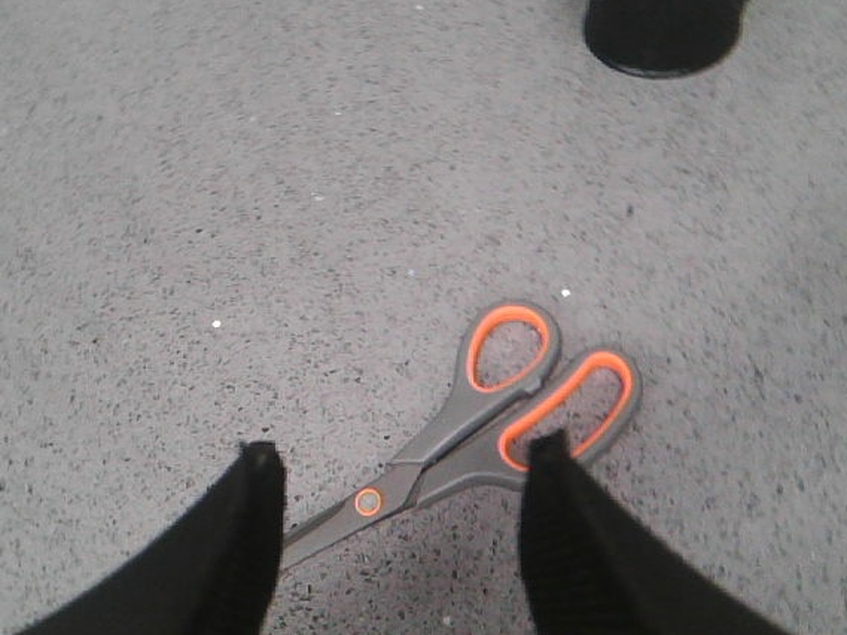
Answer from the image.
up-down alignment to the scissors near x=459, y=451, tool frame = Down by 9.1 cm.
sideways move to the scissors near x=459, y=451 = Right by 2.4 cm.
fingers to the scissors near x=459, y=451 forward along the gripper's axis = 15.2 cm.
